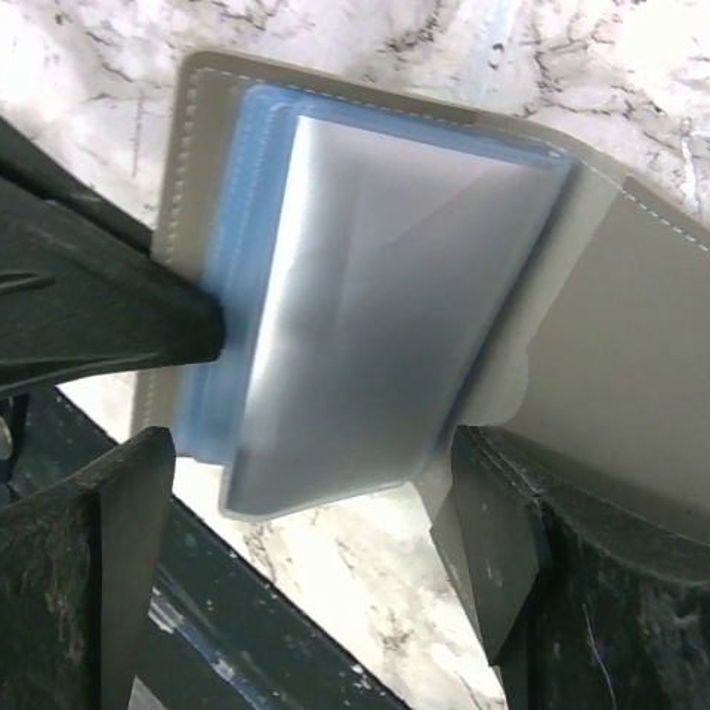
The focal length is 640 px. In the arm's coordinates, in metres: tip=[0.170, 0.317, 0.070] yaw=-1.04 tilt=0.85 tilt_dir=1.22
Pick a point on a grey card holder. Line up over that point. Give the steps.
Grey card holder: pixel (663, 361)
Going straight down, the gripper lands at: (314, 438)
Offset right in the picture ≈ 0.068 m
Offset up in the picture ≈ 0.024 m
Picture right, in the arm's axes = (cos(yaw), sin(yaw)) = (cos(-1.04), sin(-1.04)) = (0.506, -0.862)
Picture up, in the arm's axes = (-sin(yaw), cos(yaw)) = (0.862, 0.506)
Move = offset right × picture right + offset up × picture up = 0.068 × (0.506, -0.862) + 0.024 × (0.862, 0.506) = (0.055, -0.046) m
Target = tip + move = (0.170, 0.317) + (0.055, -0.046) = (0.225, 0.271) m
Length of the move = √(0.055² + (-0.046)²) = 0.072 m
Already lined up (within 0.02 m)? 0.072 ≥ 0.02, so no
